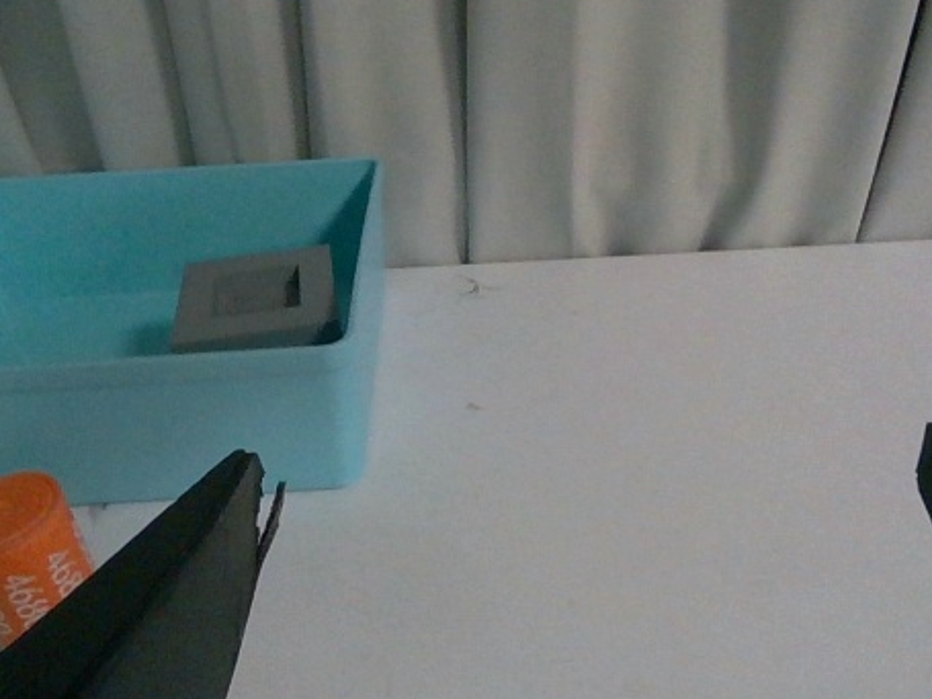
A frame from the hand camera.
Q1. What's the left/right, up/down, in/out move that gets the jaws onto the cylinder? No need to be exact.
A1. Left 20cm, down 19cm and forward 15cm

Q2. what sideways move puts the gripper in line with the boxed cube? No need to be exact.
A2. Left 14cm

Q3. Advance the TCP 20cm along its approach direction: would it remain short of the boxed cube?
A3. Yes

